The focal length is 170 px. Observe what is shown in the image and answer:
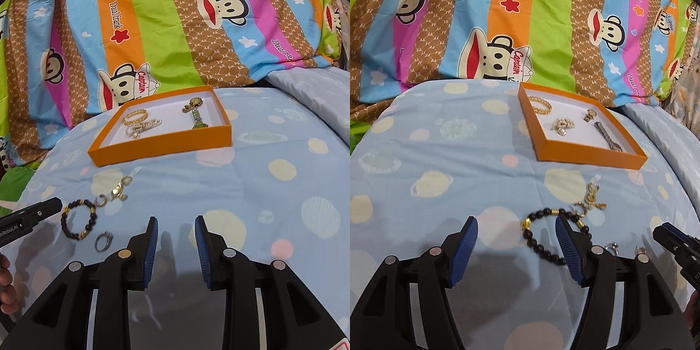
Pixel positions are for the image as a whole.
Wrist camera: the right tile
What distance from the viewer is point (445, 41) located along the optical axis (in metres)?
0.325

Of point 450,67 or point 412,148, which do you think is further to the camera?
point 450,67

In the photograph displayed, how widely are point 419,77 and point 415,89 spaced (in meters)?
0.140

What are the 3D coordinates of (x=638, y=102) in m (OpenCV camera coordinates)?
(0.468, -0.293, 0.512)

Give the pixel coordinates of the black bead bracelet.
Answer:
[542, 237]

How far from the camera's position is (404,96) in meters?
0.244

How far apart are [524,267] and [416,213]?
0.348 feet

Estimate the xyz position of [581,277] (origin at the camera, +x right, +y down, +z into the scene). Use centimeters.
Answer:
(2.8, 4.9, 6.4)

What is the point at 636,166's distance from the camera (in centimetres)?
24.7

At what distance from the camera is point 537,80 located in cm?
43.3

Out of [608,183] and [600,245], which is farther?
[608,183]

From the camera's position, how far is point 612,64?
47.4cm

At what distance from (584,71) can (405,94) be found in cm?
52.7

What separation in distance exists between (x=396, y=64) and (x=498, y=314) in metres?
0.612

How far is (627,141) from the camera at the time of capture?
285 mm

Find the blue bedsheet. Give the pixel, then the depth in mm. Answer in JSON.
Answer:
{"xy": [440, 150], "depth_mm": 178}

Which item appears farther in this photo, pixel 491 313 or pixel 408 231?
pixel 408 231

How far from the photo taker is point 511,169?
0.185 metres

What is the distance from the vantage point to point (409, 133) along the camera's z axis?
183mm
